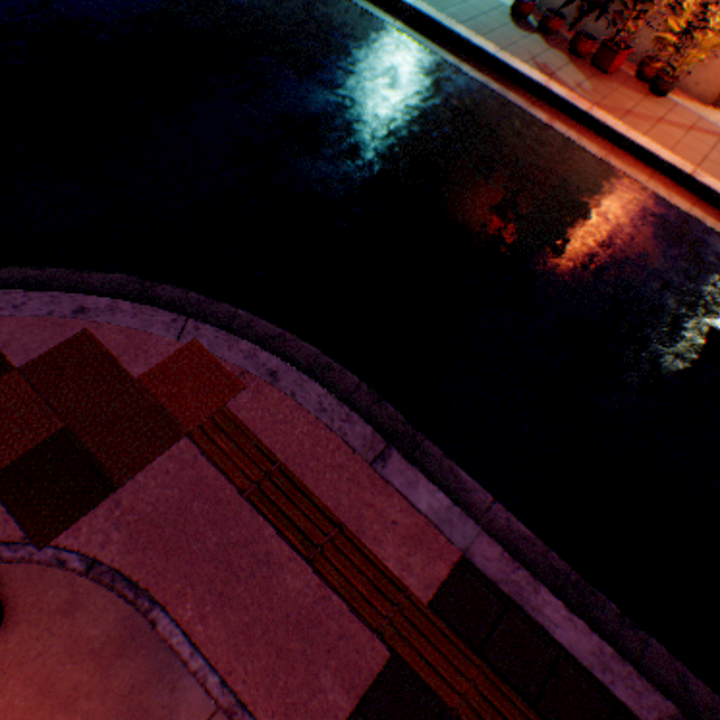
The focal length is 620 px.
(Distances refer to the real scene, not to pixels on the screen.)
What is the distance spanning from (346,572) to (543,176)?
5065mm

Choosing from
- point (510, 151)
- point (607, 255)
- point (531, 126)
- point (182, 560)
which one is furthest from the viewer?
point (531, 126)

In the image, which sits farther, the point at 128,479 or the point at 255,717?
the point at 128,479

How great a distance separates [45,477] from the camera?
130 inches

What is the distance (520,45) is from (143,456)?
24.8 feet

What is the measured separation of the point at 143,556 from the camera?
328 cm

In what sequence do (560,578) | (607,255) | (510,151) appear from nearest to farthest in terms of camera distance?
(560,578) → (607,255) → (510,151)

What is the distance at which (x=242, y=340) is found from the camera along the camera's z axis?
166 inches

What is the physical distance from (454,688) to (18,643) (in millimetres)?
2170

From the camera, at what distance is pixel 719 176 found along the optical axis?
759 centimetres

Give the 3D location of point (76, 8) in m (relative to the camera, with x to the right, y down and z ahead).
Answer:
(-3.17, -3.92, 6.17)

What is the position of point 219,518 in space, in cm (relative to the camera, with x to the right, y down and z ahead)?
(-81, 87, 352)

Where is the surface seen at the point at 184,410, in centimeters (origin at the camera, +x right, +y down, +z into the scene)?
(-110, 30, 379)

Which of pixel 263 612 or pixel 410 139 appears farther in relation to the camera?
pixel 410 139

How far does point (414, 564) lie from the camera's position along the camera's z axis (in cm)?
376

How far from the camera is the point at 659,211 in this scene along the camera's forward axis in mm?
7175

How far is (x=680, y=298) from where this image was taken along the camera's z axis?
250 inches

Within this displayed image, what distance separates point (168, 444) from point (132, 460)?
228mm

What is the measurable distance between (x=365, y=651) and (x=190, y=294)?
263 centimetres

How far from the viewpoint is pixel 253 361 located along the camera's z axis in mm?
4150

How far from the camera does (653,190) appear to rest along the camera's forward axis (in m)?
7.39

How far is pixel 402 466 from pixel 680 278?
409cm

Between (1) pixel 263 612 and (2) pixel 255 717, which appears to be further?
(1) pixel 263 612
